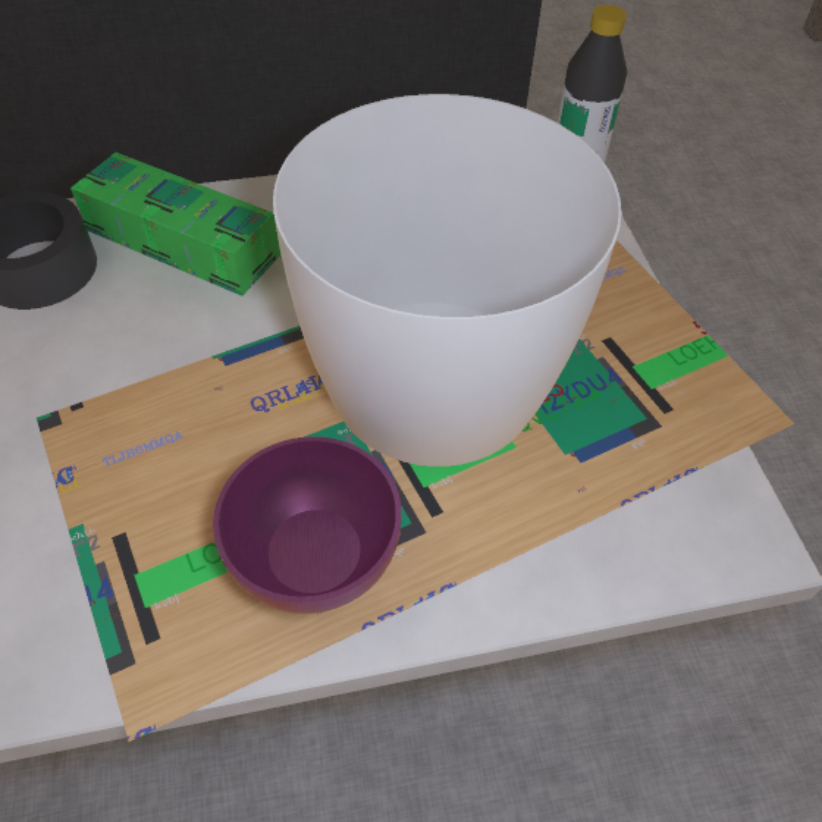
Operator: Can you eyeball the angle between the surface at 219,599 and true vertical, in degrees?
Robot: 90 deg
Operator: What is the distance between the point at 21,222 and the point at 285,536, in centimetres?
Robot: 42 cm
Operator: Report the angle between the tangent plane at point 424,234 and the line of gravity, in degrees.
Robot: 9 deg
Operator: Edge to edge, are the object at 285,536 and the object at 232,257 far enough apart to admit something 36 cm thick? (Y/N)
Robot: N
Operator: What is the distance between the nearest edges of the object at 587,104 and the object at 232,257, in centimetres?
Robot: 30 cm
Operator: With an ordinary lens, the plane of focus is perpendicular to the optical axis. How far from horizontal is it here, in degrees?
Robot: 36 deg
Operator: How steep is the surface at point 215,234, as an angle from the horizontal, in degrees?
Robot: 0 deg
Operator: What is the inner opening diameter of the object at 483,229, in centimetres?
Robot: 22 cm
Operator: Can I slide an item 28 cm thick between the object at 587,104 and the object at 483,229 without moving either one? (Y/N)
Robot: N
